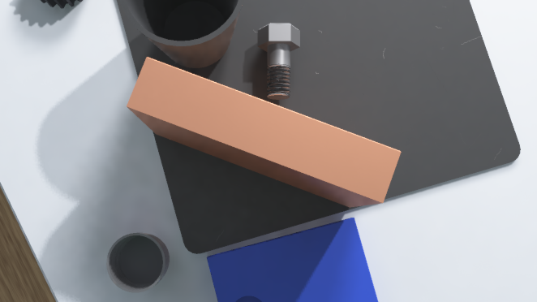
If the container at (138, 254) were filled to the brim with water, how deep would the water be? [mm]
approx. 26mm

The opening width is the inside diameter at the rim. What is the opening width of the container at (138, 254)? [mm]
approx. 34mm

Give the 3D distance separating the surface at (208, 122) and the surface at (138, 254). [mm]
approx. 130mm

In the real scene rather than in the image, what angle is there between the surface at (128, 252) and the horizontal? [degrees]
approx. 0°

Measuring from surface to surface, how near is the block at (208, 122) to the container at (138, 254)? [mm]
approx. 63mm

